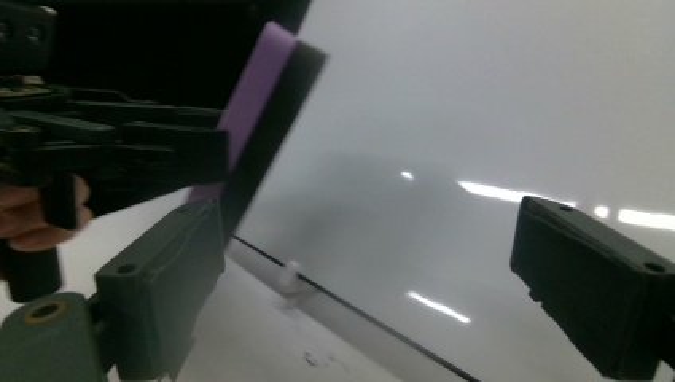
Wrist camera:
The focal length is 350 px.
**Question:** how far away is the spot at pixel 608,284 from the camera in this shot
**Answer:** 7 cm

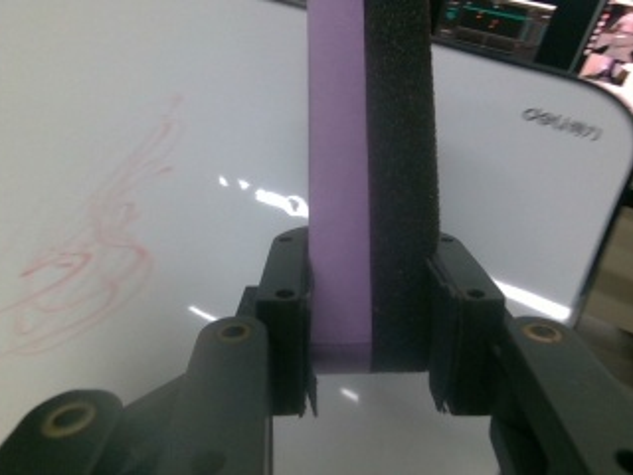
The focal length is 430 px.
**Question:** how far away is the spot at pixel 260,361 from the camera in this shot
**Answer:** 6 cm

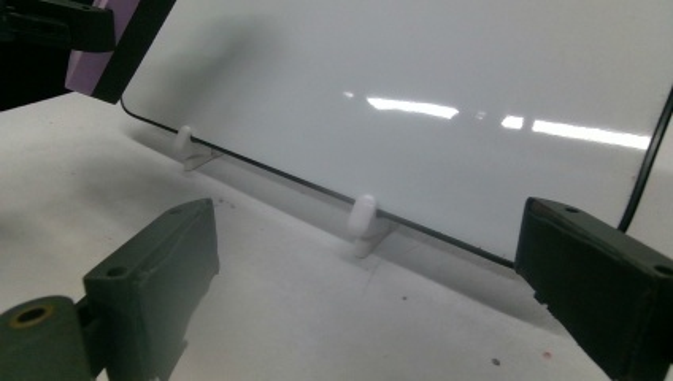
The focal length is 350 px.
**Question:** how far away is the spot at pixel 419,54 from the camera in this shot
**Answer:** 18 cm

